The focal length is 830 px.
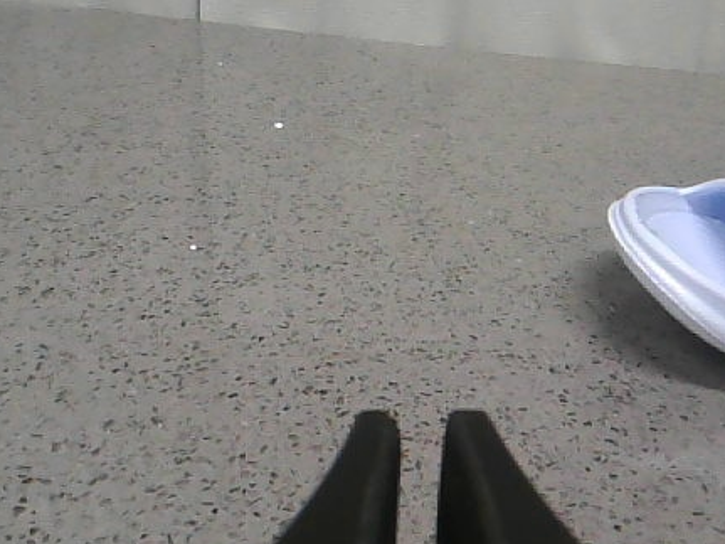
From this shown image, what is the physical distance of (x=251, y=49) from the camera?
0.55 metres

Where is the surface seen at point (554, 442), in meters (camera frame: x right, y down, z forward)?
(0.055, 0.048, 0.235)

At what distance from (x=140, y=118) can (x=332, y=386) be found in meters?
0.23

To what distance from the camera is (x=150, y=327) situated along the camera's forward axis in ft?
0.89

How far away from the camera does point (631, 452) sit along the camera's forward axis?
23.3 cm

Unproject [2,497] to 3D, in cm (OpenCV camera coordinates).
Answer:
(-8.5, 5.3, 20.9)

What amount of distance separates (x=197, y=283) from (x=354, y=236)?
0.07m

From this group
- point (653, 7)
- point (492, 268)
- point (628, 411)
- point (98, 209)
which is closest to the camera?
point (628, 411)

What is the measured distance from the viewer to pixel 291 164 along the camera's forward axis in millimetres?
392

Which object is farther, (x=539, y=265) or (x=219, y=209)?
(x=219, y=209)

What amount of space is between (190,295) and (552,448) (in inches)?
5.20

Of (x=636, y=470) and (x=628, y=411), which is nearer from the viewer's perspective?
(x=636, y=470)

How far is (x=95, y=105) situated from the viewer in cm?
44.1

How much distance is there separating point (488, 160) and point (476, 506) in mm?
340

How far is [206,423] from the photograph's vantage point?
0.23m

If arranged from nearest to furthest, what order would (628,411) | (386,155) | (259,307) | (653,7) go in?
(628,411)
(259,307)
(386,155)
(653,7)

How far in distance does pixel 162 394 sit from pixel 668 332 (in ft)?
0.56

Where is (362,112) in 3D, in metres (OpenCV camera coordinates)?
(0.000, -0.090, 0.463)

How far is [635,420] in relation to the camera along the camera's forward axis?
24.5 centimetres

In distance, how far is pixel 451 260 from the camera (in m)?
0.32

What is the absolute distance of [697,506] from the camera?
0.22 meters

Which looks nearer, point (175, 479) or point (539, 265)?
point (175, 479)

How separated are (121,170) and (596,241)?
209 mm
